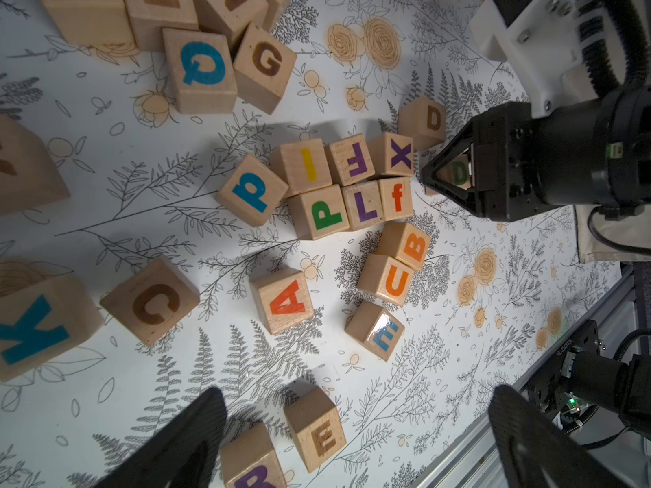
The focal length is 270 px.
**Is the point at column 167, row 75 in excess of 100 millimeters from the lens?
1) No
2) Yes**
2

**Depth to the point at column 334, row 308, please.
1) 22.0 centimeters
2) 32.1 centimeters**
1

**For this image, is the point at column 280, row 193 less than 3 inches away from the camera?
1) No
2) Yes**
1

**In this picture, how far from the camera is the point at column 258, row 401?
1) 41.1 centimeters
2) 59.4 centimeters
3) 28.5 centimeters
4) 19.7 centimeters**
4

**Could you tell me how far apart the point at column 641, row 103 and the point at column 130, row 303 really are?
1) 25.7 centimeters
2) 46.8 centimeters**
1

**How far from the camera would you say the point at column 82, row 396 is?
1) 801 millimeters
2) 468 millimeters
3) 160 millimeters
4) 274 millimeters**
3

